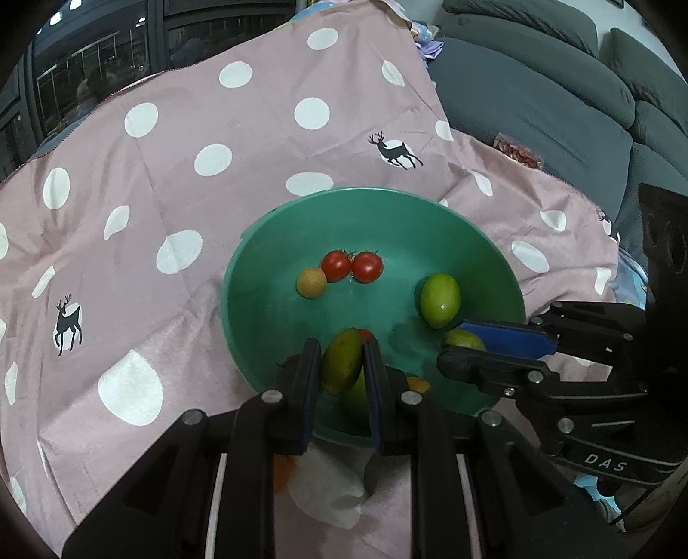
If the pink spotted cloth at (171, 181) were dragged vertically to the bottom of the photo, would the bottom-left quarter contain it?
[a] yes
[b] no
a

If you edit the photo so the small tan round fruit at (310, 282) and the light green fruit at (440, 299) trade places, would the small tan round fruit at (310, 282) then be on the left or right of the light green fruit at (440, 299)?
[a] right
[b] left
a

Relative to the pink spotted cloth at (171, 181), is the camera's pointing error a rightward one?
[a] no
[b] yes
b

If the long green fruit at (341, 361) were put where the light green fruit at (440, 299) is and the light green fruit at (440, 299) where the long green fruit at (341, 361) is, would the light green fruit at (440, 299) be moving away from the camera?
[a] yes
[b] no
b

